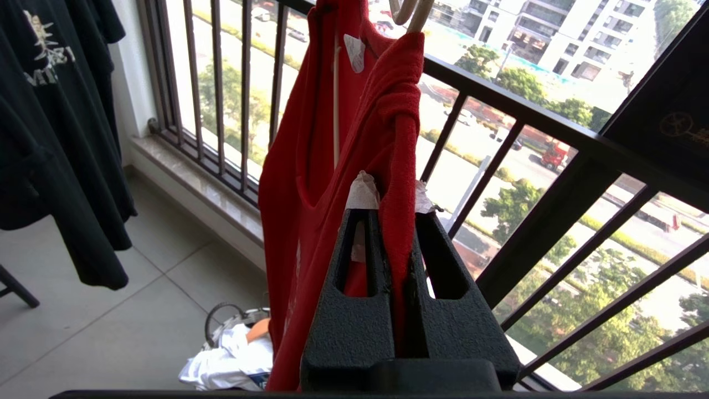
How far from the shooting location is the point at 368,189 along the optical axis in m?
0.12

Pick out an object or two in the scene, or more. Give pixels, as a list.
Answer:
- pale tiled floor [111, 310]
